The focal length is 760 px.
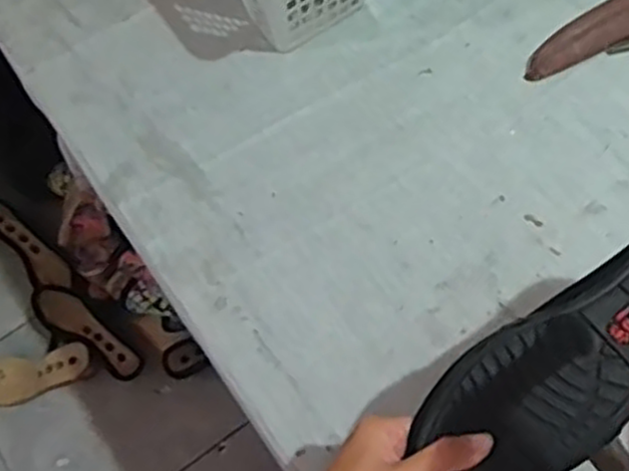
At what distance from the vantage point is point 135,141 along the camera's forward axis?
70.5 cm

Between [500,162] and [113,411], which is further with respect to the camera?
[113,411]

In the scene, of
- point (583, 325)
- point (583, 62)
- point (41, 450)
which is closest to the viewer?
point (583, 325)

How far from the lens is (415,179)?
67.0 centimetres

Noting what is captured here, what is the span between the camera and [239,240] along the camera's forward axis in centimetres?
65.4

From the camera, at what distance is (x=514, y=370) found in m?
0.436

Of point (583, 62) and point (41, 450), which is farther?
point (41, 450)

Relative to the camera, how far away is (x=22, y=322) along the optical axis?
1.460m

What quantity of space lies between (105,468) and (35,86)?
0.813 meters

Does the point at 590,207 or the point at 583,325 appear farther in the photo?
the point at 590,207

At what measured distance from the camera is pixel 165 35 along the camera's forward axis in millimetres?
741

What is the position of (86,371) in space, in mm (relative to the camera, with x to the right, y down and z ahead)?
(-405, 242, 1364)

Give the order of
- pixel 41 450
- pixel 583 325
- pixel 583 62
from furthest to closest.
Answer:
pixel 41 450 → pixel 583 62 → pixel 583 325

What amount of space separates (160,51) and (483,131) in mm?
319

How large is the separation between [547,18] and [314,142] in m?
0.262

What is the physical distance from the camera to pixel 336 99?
27.78 inches

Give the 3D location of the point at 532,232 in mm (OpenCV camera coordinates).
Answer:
(187, -3, 645)

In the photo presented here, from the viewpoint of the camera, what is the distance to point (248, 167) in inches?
26.93

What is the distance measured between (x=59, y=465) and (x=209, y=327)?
2.773 feet

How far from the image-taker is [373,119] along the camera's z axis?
0.697m

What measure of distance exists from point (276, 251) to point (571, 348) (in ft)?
0.955

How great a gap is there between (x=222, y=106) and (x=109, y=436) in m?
0.838

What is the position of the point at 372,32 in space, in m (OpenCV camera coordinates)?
(0.057, -0.200, 0.738)
